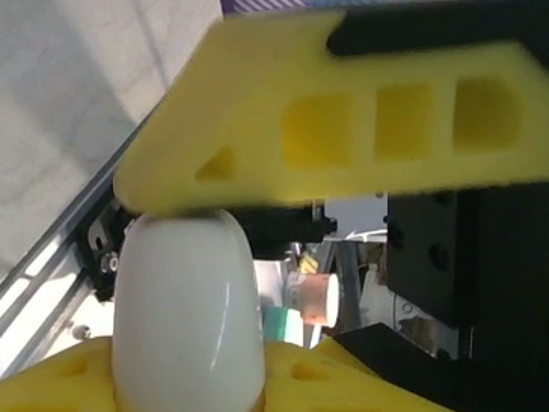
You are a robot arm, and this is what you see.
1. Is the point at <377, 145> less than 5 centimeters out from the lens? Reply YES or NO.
NO
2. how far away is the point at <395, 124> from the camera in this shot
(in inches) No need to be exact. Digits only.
3
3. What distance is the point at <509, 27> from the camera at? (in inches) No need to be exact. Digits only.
3
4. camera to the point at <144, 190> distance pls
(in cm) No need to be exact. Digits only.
8
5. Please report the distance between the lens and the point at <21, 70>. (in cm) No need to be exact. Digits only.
33
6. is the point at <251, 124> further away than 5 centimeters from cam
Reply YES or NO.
YES
